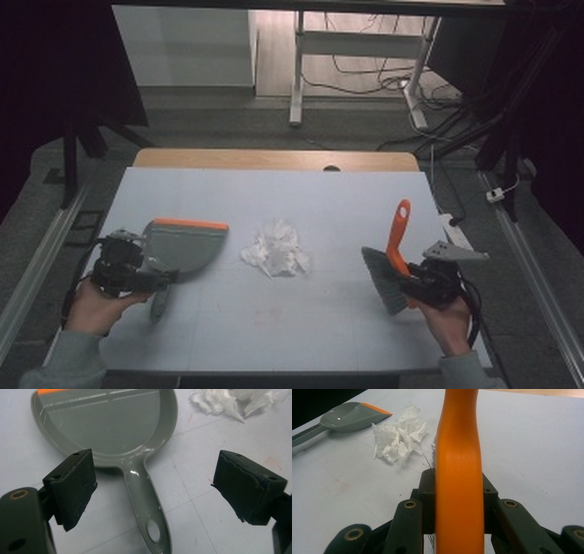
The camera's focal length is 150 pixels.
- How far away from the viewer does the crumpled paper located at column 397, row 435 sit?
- Approximately 277 millimetres.
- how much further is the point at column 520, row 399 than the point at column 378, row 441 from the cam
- Around 58 millimetres, I think.
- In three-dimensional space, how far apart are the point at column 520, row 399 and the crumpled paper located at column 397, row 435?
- 277 millimetres
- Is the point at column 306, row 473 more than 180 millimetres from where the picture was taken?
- yep
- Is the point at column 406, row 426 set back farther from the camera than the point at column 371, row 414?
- nope
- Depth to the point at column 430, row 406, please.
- 391 millimetres, roughly.
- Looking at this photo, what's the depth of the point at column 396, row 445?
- Its depth is about 271 millimetres.
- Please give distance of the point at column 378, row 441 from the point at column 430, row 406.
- Estimated: 186 millimetres.
